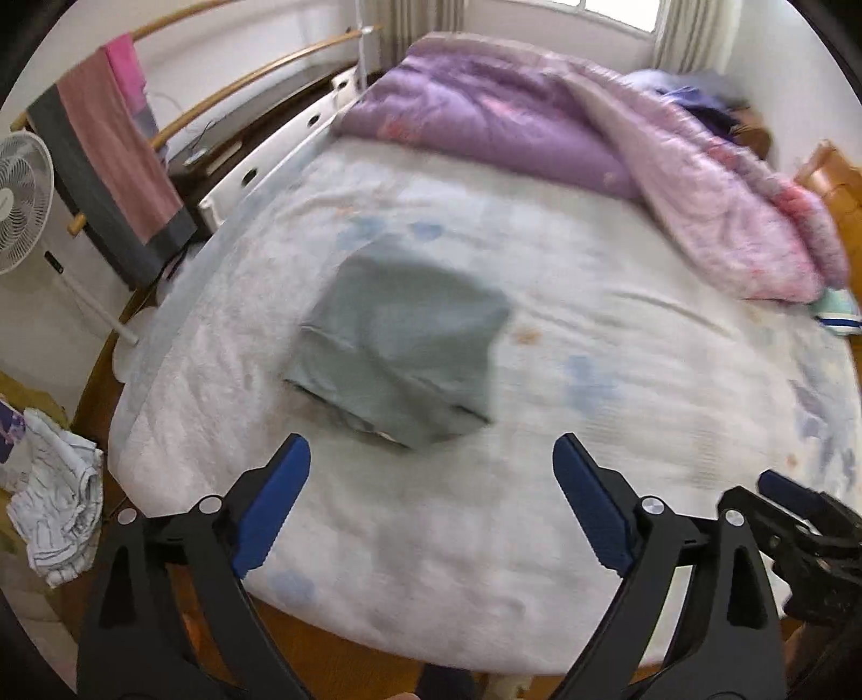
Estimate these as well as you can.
Which object, the grey garment or the big purple quilt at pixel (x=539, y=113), has more distance to the camera?
A. the grey garment B. the big purple quilt
B.
Tell me the distance from the camera to the whole bed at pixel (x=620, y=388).
A. 0.650 m B. 0.252 m C. 0.404 m D. 1.044 m
C.
Find the true width of the grey garment.
A. 0.237 m B. 0.118 m
A.
Straight-line distance, the whole bed at pixel (x=620, y=388) to the grey garment at pixel (x=399, y=345)?
A. 0.305 m B. 0.615 m
A.
